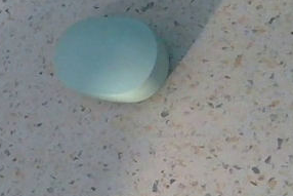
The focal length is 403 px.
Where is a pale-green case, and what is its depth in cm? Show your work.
Pixel: (112, 59)
Edge pixels: (55, 49), (169, 66)
Size in pixels = sqrt((169 - 55)^2 + (66 - 49)^2) = 115 px
Real size ≈ 6.0 cm
Distance from the camera = focal length * real size / size in pixels = 403 * 6.0 / 115 = 21.0 cm
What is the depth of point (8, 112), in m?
0.25
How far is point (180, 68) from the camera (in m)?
0.20
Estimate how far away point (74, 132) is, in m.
0.23
